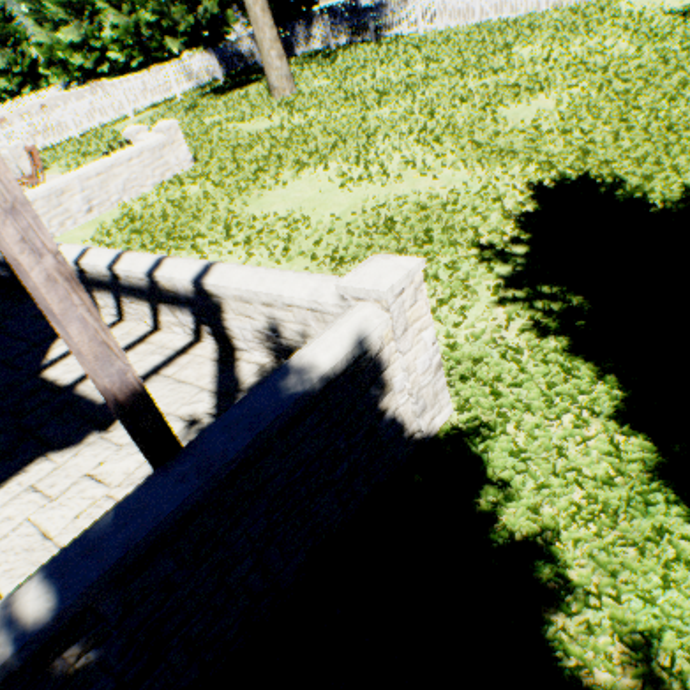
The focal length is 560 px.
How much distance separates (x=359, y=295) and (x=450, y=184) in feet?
19.8

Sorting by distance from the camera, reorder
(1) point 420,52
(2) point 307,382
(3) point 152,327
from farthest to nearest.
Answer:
(1) point 420,52 > (3) point 152,327 > (2) point 307,382

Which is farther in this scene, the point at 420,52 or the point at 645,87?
the point at 420,52

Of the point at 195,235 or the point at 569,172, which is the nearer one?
the point at 569,172

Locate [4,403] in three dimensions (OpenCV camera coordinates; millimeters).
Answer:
(-3512, 639, 6060)

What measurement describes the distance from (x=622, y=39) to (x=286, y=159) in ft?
28.5

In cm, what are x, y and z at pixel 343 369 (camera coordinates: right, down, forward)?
(0, 17, 353)

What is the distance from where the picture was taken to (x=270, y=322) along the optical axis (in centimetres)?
487

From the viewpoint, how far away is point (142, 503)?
274 cm

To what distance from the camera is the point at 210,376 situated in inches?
209

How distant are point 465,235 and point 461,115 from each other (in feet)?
16.8

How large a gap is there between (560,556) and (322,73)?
21401mm

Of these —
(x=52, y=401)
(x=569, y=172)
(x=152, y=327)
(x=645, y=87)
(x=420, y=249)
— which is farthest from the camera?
(x=645, y=87)

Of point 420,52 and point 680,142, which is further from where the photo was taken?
point 420,52

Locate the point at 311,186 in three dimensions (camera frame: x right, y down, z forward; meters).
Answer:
(-0.56, -2.78, 10.49)

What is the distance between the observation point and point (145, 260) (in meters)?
5.94

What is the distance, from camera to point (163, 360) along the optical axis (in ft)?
19.2

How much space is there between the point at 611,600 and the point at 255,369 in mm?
3396

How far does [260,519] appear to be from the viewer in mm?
3202

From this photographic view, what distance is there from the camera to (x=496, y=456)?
14.3ft

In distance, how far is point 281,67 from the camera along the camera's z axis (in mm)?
18587

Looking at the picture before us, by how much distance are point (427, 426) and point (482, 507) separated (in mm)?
731

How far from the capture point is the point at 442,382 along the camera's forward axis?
4323mm
